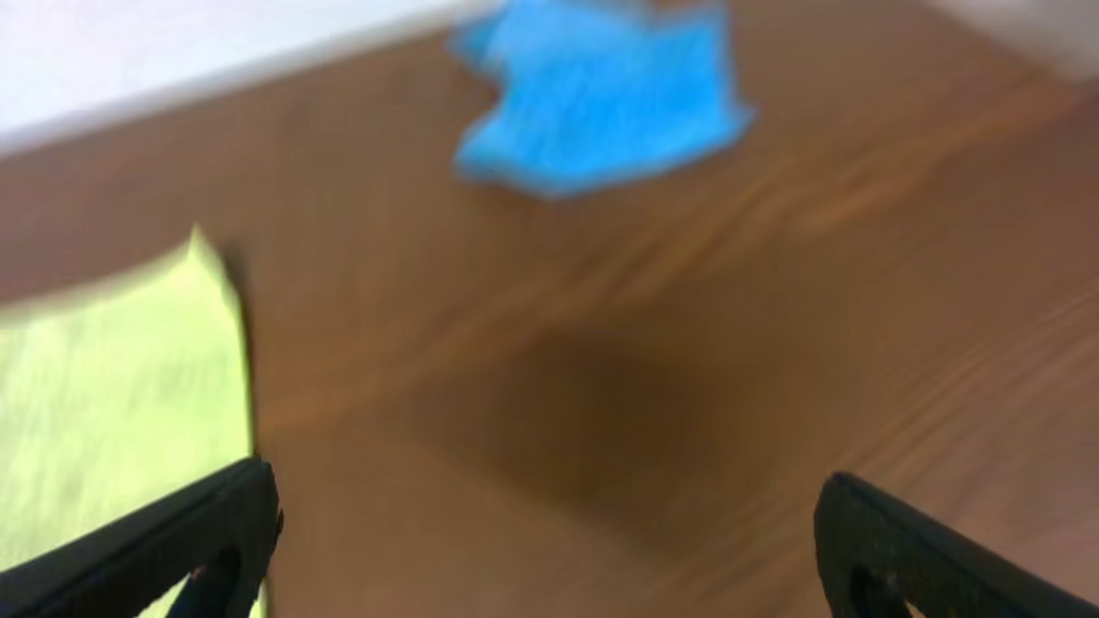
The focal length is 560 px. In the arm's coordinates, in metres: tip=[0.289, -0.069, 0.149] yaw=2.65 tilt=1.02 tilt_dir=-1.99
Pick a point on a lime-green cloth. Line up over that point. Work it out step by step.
Lime-green cloth: pixel (124, 366)
Going straight down, the gripper lands at: (591, 608)
Gap right in the picture ~ -0.250 m
Gap up in the picture ~ 0.115 m
Picture right, in the arm's axes = (cos(yaw), sin(yaw)) = (cos(2.65), sin(2.65)) = (-0.882, 0.472)
Picture up, in the arm's axes = (-sin(yaw), cos(yaw)) = (-0.472, -0.882)
Move = gap right * picture right + gap up * picture up = -0.250 * (-0.882, 0.472) + 0.115 * (-0.472, -0.882) = (0.166, -0.219) m
New position = tip + move = (0.289, -0.069) + (0.166, -0.219) = (0.455, -0.288) m
Length of the move = sqrt(0.166**2 + (-0.219)**2) = 0.275 m
Lined up to begin with (within 0.02 m)? 0.275 >= 0.02, so no
